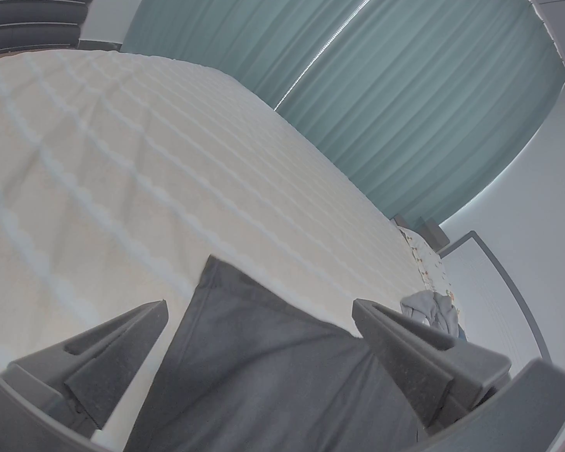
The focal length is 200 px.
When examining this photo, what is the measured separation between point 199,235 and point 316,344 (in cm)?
20.8

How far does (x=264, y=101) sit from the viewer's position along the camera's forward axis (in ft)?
4.349

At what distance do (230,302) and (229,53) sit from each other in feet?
5.529

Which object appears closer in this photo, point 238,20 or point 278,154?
point 278,154

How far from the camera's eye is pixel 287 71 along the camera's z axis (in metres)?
1.180

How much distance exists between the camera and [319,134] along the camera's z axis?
1408 mm

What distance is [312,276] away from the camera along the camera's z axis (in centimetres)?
34.8

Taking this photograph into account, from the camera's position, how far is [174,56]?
1.180 m

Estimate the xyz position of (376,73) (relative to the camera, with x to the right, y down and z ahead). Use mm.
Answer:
(670, -1009, 1085)

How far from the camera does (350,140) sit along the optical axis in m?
1.393

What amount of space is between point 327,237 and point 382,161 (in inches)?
50.14

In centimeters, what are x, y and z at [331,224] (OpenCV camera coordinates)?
(13.3, -0.3, 54.4)

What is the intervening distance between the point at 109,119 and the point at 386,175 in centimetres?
170.0

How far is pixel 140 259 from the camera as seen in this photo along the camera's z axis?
0.168 meters

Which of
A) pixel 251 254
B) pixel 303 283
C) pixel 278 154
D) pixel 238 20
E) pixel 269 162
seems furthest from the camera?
pixel 238 20

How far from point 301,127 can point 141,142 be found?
53.25 inches

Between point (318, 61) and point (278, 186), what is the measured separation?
4.034ft

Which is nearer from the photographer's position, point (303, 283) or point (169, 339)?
point (169, 339)

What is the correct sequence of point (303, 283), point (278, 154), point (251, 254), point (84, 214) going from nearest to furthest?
point (84, 214) < point (251, 254) < point (303, 283) < point (278, 154)

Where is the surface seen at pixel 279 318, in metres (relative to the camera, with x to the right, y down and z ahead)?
(-0.001, 0.113, 0.239)

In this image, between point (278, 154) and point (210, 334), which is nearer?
point (210, 334)

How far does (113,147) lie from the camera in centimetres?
20.3

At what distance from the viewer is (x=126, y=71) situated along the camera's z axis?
1.019 feet
